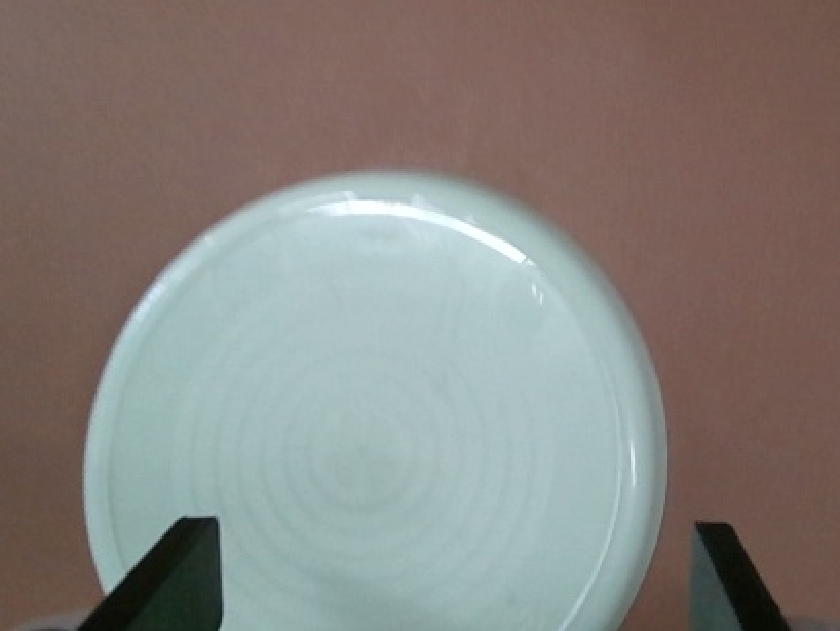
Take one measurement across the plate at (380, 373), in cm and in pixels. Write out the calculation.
Physical size ≈ 17.9 cm
Opposite edges: (87, 447), (664, 447)
Size in pixels = 664 - 87 = 577 px
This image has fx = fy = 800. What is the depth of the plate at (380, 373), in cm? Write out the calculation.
Distance = focal length · physical size / size in pixels = 800 · 17.9 / 577 = 24.8 cm
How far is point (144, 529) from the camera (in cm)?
24.2
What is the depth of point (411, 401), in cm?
24.2
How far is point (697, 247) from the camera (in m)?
0.262
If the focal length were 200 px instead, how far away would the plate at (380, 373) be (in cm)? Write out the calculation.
Distance = focal length · physical size / size in pixels = 200 · 17.9 / 577 = 6.2 cm
